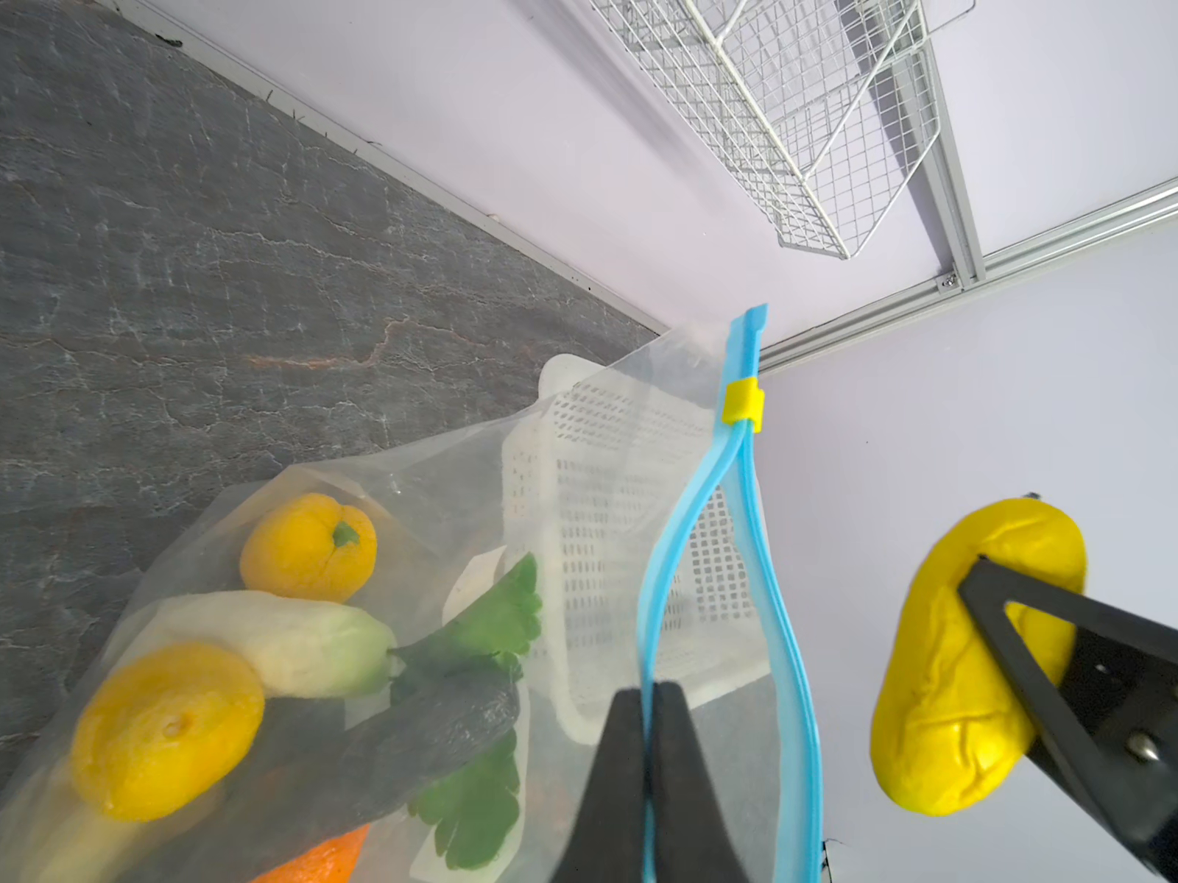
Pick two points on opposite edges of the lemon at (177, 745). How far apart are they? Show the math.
Actual size ≈ 5.7 cm
Edge pixels: (118, 672), (210, 787)
Size in pixels = sqrt((210 - 118)^2 + (787 - 672)^2) = 147 px
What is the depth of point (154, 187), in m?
0.302
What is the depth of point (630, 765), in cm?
7.3
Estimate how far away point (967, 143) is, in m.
0.522
